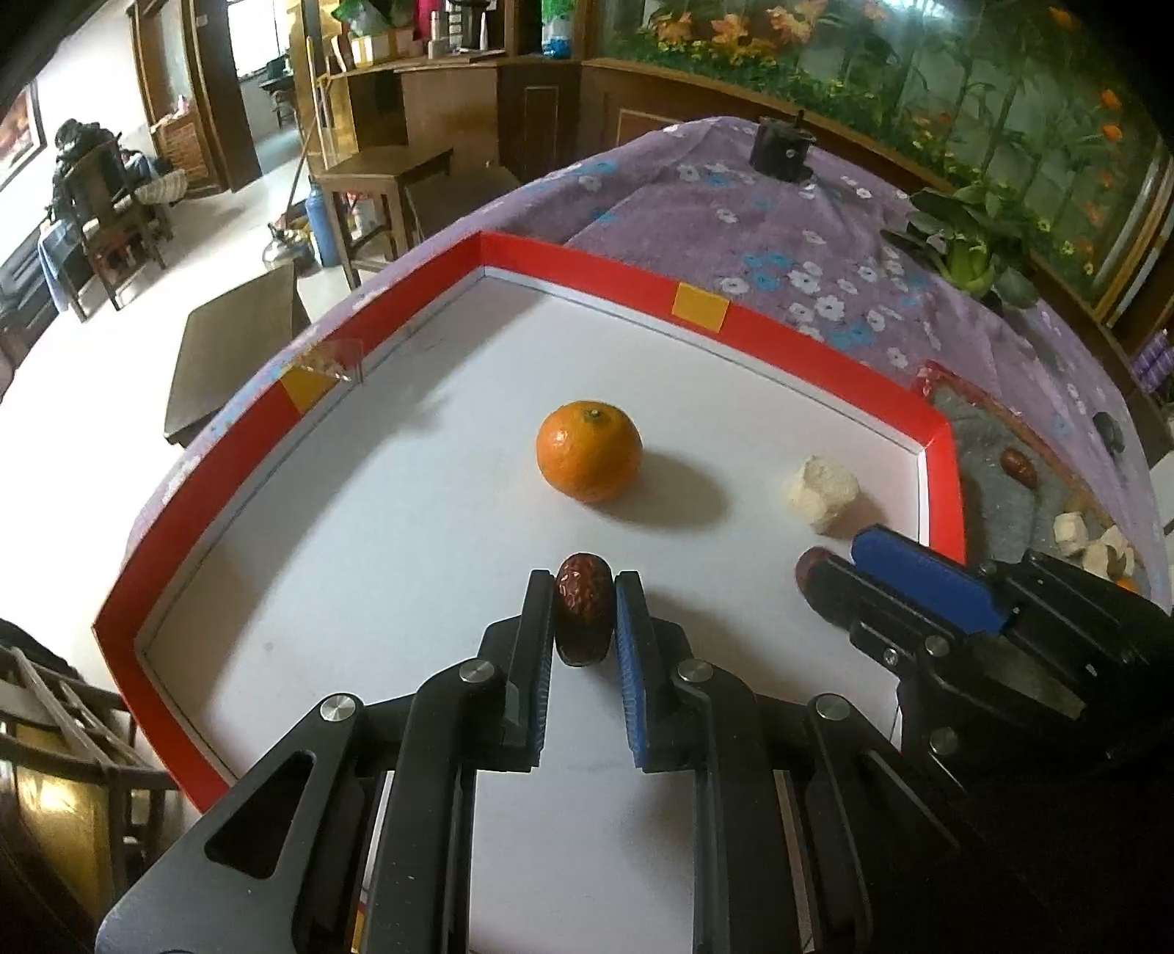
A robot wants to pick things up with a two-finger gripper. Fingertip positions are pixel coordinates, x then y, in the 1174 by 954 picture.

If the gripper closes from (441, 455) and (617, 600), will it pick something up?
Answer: No

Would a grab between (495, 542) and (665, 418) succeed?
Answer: Yes

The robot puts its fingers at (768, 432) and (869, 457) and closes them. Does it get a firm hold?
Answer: No

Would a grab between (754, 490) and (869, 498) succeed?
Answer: Yes

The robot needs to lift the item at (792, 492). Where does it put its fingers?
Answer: [[773, 456], [857, 539]]

